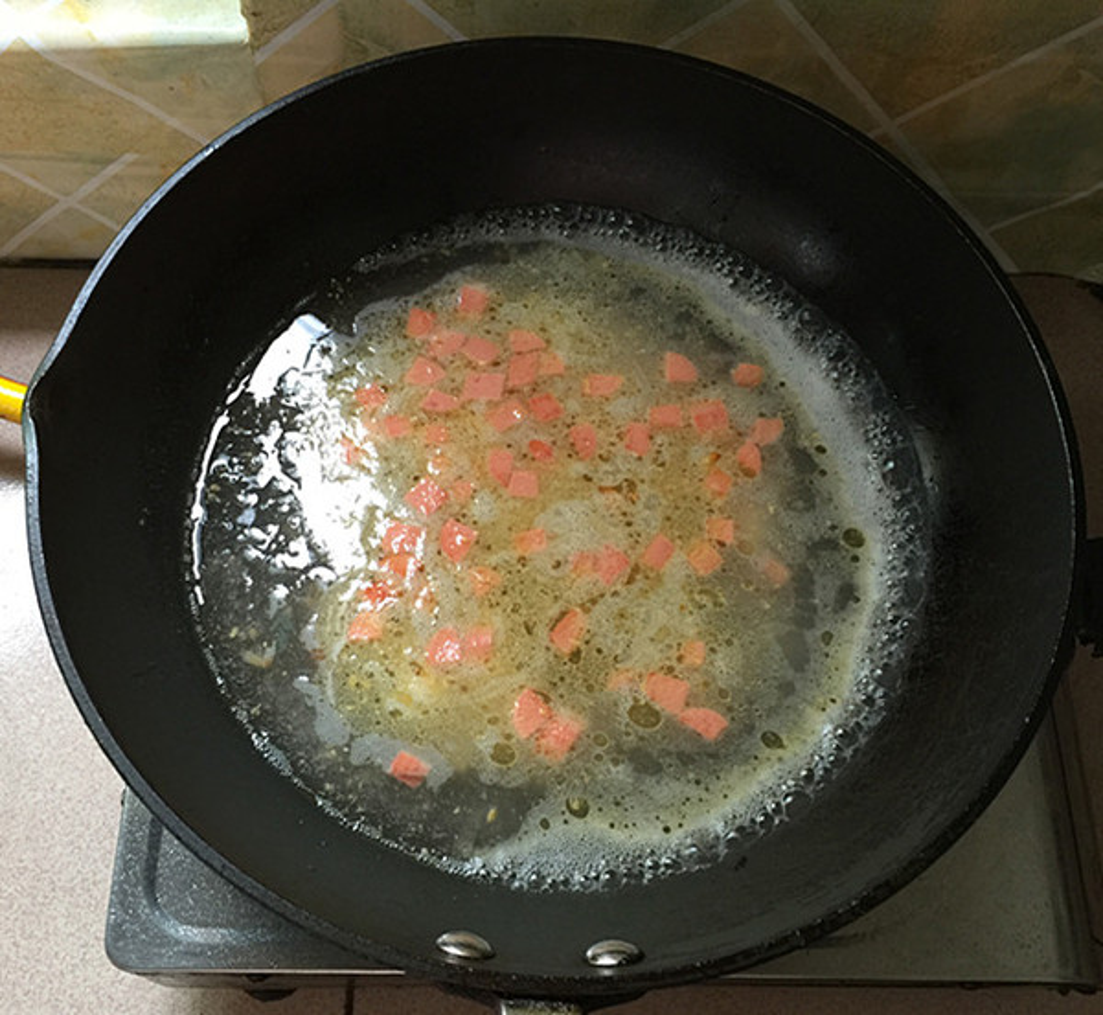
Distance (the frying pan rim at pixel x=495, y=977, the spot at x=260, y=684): 14.0 cm
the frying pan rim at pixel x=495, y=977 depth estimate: 49.6 cm
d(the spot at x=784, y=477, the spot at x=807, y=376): 4.0 cm
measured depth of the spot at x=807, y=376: 64.4 cm
